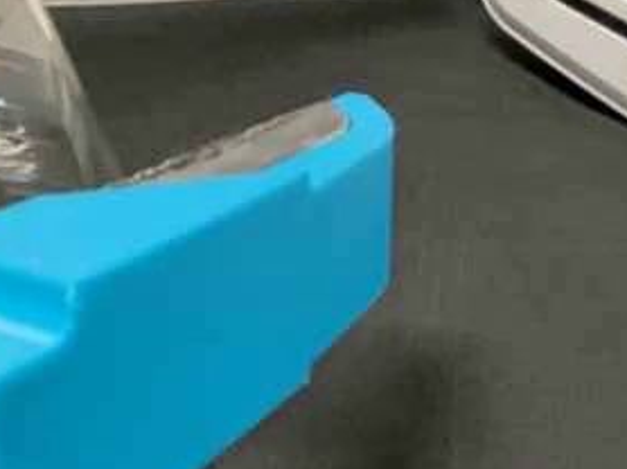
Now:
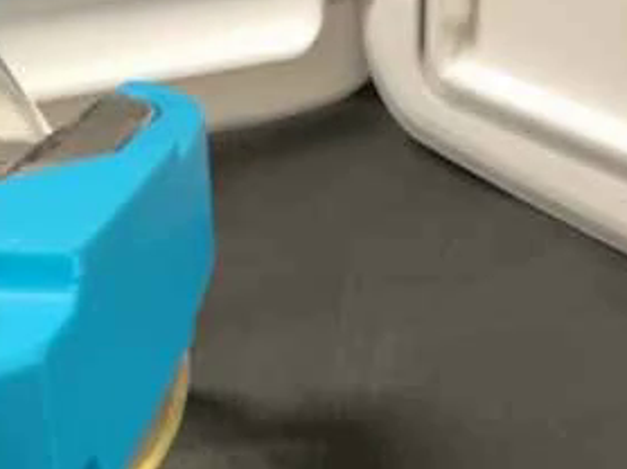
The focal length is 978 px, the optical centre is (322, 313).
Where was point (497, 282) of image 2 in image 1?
[592, 195]
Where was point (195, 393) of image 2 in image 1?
hidden
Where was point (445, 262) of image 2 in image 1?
[536, 166]
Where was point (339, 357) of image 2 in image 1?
[427, 250]
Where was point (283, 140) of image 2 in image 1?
[357, 13]
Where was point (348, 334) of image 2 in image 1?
[435, 227]
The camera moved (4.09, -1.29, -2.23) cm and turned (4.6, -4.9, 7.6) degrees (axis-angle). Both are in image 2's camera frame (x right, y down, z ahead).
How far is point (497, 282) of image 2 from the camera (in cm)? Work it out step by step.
In image 1: (592, 195)
Lens distortion: small
With the camera's turn undone = (592, 195) rotated by (-4.6, 4.9, -7.6) degrees = (668, 231)
Disparity in x = 668 - 497 = 171 px
Pixels from centre = 668 - 322 = 346 px
Depth = (focal length · move right - pixels from centre · move ahead) / disparity = (978 · 4.09 - 346 · (-2.23)) / 171 = (4000.02 - (-771.58)) / 171 = 4771.6 / 171 = 27.9 cm
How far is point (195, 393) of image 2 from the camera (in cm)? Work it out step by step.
In image 1: hidden, so can't triangulate
Depth by eye ≈ 25.7 cm
